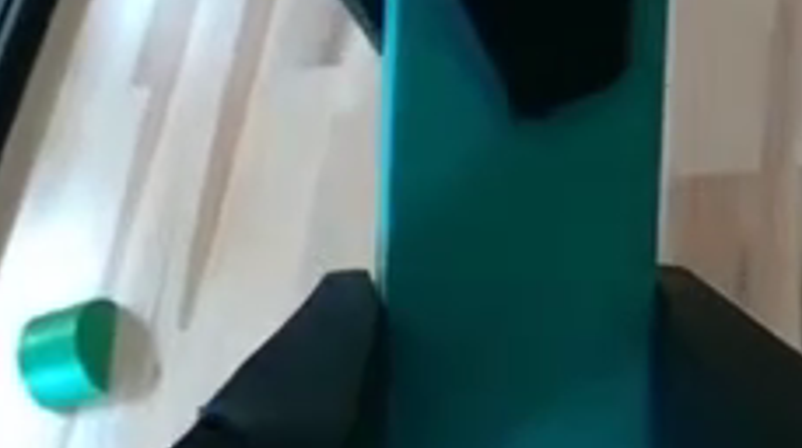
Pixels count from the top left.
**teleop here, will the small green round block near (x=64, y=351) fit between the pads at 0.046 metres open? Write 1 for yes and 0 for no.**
1

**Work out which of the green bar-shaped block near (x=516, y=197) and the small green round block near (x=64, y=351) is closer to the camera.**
The green bar-shaped block.

